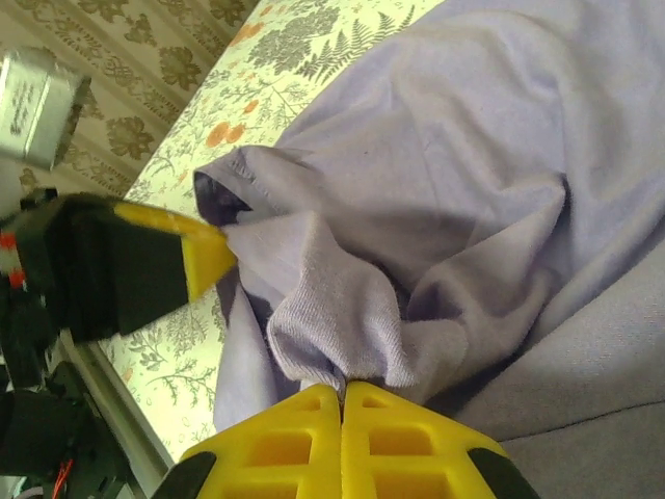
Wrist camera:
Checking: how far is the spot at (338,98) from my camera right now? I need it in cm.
33.5 centimetres
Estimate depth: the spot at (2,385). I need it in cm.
31.3 centimetres
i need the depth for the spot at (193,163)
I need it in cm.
49.6 centimetres
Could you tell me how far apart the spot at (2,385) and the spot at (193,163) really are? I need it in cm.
29.2 centimetres
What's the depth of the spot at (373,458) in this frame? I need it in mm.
61 millimetres
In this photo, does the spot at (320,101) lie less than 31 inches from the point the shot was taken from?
yep
